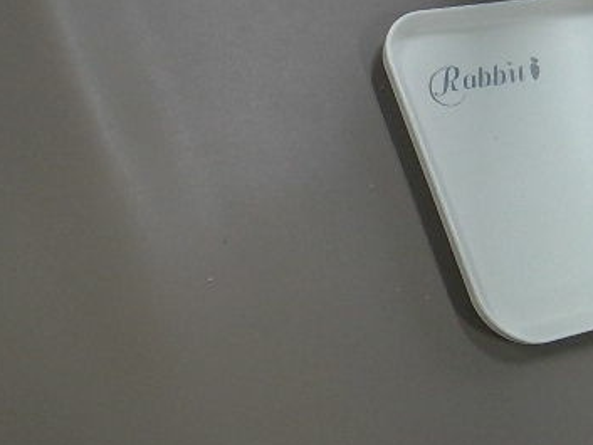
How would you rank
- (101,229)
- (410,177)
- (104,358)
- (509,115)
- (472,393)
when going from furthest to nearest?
(509,115)
(410,177)
(472,393)
(101,229)
(104,358)

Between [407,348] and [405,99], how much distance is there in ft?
0.51

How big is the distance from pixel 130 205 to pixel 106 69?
0.09 metres

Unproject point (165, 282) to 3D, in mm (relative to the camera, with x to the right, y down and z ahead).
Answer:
(-70, 32, 412)

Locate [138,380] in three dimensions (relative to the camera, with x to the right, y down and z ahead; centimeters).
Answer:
(-8.0, 8.0, 38.7)

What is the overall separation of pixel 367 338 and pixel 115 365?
0.460ft

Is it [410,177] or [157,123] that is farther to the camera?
[410,177]

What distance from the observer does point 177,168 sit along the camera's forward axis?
0.44 meters

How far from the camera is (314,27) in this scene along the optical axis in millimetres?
509

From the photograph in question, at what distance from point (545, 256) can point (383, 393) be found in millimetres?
141

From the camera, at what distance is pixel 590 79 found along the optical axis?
22.01 inches

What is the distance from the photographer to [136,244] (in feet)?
1.36

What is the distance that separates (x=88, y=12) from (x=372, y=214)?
205 mm

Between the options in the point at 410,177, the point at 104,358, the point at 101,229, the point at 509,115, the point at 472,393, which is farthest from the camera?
the point at 509,115

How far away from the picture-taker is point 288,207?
17.83 inches

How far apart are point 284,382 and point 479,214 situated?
165mm

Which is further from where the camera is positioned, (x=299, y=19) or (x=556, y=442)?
(x=299, y=19)

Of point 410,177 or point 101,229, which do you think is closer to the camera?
point 101,229

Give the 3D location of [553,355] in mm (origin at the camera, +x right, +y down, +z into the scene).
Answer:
(148, 78, 469)

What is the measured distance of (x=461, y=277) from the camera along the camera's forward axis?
471 millimetres

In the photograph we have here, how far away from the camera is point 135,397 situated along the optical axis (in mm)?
383

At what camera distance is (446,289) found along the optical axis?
0.46 metres

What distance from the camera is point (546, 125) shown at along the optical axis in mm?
533
